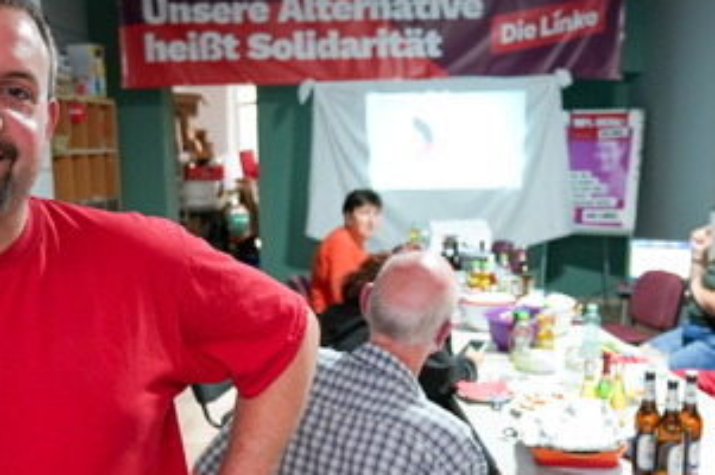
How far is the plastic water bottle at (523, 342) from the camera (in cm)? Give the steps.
Endpoints: (527, 308), (518, 370)
Actual size ~ 23.9 cm
Size in pixels = sqrt((527 - 518)**2 + (370 - 308)**2) = 63 px
Focal length ~ 860 px
Depth = focal length * actual size / size in pixels = 860 * 23.9 / 63 = 326.3 cm
